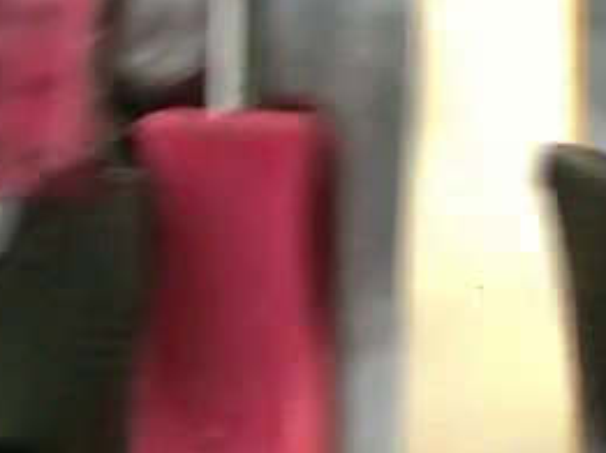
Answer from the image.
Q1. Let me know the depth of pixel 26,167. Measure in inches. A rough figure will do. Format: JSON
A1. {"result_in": 4}

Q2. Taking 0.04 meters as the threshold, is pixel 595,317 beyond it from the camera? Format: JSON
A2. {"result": true}

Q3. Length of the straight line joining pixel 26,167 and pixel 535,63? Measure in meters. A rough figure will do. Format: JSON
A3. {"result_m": 0.07}

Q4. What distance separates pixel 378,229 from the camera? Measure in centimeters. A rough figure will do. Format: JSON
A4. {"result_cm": 11}

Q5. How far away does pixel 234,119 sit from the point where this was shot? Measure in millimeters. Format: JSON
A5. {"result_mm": 99}

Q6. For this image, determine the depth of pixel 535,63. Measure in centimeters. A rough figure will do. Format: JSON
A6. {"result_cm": 12}

